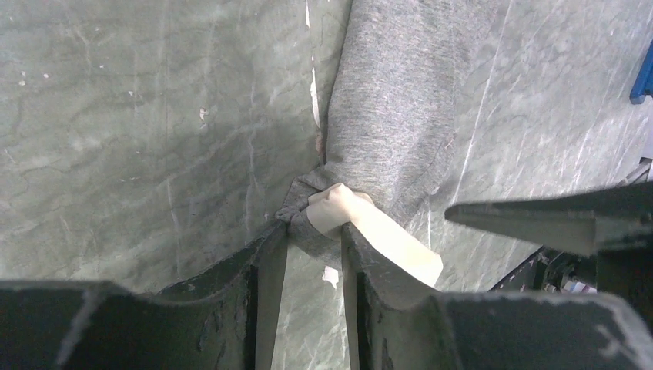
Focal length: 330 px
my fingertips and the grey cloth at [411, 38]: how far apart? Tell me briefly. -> The fingertips are 97 mm from the grey cloth.
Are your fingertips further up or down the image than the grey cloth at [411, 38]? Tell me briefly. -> The fingertips are further down in the image.
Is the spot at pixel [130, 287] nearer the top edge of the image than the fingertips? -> No.
